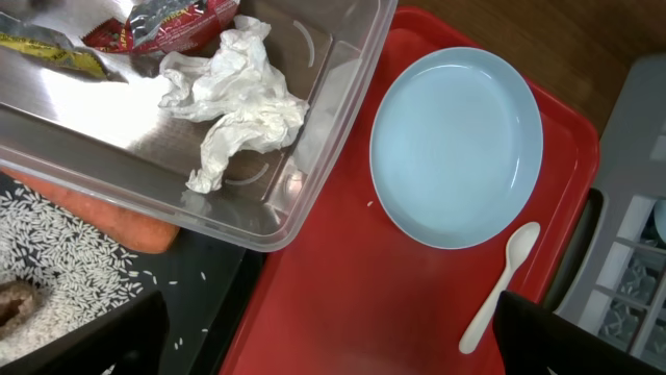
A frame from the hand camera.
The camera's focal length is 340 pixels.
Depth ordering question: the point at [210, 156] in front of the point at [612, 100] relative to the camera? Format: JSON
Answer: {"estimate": true}
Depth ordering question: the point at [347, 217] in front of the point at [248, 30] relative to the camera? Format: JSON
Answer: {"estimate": false}
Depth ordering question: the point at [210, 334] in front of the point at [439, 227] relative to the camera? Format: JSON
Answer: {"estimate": true}
